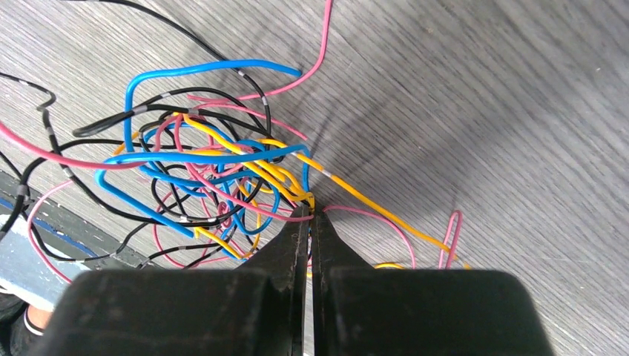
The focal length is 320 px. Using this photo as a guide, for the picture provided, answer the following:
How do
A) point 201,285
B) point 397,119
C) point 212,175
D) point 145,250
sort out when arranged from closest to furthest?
point 201,285 < point 397,119 < point 212,175 < point 145,250

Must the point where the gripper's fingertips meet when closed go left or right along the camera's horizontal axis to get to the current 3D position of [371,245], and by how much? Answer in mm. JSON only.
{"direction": "right", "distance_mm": 30}

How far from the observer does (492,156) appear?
10.4cm

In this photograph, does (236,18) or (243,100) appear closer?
(236,18)

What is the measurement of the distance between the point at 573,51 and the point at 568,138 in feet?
0.086

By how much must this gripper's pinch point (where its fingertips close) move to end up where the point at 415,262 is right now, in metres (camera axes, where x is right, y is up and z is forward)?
(0.051, -0.023, 0.005)

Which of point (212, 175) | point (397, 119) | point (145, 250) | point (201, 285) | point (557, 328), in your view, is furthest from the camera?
point (145, 250)

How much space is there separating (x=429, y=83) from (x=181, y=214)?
0.459 feet

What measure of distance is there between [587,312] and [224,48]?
7.31 inches

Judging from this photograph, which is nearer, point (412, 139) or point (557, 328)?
point (412, 139)

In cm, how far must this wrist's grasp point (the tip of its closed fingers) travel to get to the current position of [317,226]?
3.4

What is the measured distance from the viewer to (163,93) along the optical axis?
0.132 m

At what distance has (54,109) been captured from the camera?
16.3cm

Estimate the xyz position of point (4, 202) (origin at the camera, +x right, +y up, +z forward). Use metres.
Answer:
(-0.274, -0.021, 0.279)

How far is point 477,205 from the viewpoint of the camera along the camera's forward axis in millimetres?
119

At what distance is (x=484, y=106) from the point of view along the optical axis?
0.307 feet

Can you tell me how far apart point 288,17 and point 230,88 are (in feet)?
0.122

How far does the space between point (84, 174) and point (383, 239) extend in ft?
0.621

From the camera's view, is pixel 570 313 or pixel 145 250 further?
pixel 145 250

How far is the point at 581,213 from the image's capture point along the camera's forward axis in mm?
107

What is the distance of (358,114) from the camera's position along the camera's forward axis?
109mm

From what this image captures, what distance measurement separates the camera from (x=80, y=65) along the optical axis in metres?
0.136

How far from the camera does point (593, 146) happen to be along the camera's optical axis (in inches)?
3.59

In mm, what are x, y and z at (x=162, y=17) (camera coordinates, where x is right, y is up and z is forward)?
(-51, 54, 106)

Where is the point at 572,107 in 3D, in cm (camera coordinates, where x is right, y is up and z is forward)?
(7.0, 2.0, 8.6)

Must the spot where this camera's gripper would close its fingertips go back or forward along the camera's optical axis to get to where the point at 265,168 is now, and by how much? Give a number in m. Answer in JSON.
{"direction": "back", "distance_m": 0.036}

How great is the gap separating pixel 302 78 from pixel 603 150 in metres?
0.092
